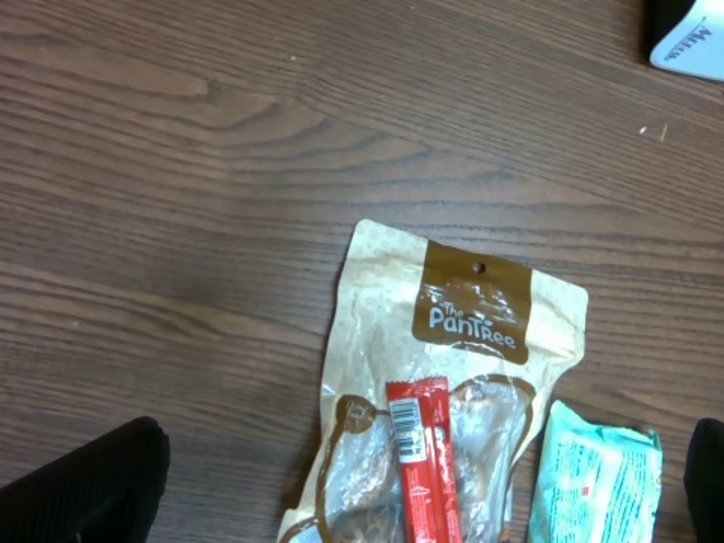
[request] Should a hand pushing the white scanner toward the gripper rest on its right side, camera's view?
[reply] Yes
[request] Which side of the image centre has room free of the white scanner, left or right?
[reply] Left
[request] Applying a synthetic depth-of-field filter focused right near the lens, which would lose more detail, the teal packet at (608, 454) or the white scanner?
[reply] The white scanner
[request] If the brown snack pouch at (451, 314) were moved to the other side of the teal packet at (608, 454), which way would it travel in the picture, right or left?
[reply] Right
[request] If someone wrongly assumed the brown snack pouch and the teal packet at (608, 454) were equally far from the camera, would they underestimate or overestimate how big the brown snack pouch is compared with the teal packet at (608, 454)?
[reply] Underestimate
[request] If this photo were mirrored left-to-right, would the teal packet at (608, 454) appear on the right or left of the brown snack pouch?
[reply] Left
